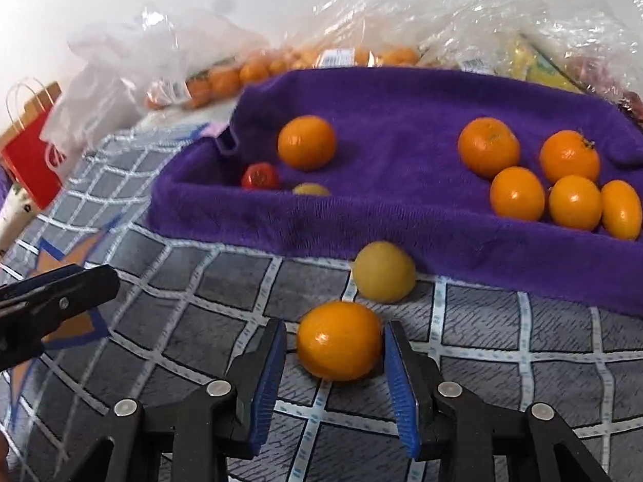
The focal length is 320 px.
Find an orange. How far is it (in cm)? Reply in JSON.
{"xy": [339, 340], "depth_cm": 10.6}
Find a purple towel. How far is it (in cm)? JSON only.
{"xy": [406, 187], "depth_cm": 18.9}
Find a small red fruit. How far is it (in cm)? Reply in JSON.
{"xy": [260, 176], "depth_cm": 18.5}
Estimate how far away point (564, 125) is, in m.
0.215
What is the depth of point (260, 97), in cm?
24.5
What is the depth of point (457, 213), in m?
0.126
